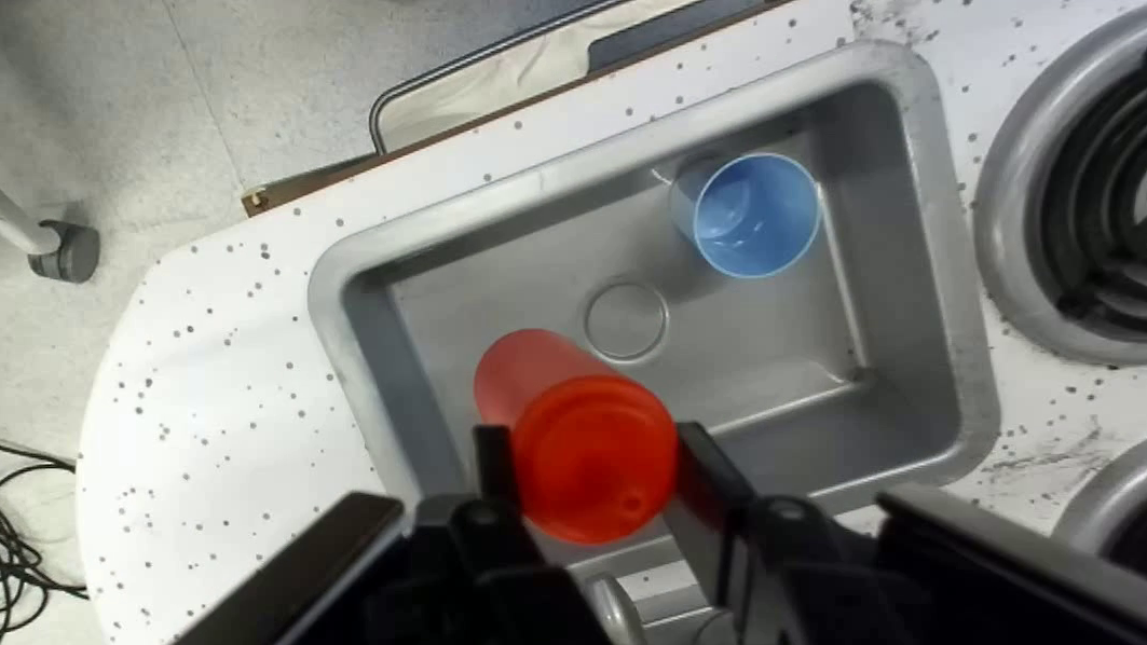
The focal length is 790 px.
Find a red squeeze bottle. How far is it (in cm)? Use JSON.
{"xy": [590, 424], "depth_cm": 15.2}
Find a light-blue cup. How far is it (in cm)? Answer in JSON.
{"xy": [745, 201], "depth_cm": 37.3}
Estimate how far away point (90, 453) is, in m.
0.363
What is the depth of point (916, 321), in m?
0.336
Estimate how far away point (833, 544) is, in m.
0.119
